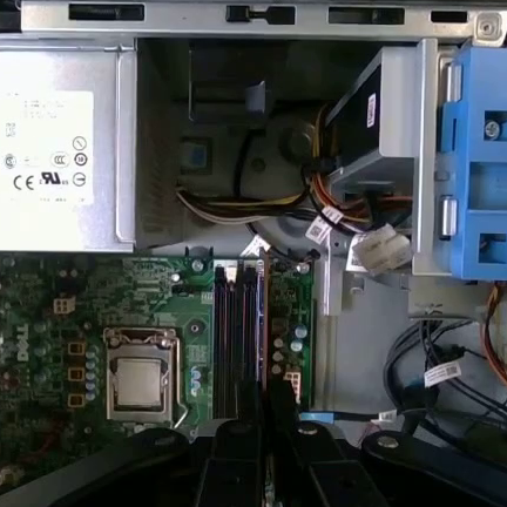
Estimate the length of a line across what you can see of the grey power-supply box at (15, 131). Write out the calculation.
True size ≈ 7.7 cm
Endpoints: (15, 47), (15, 250)
Size in the image = 250 - 47 = 203 px
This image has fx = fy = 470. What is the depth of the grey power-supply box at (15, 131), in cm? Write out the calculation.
Distance = focal length · true size / size in the image = 470 · 7.7 / 203 = 17.8 cm
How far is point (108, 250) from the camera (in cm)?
17.7
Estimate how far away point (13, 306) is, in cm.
32.3
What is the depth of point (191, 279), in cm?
32.1
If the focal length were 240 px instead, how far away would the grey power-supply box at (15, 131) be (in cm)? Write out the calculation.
Distance = focal length · true size / size in the image = 240 · 7.7 / 203 = 9.1 cm
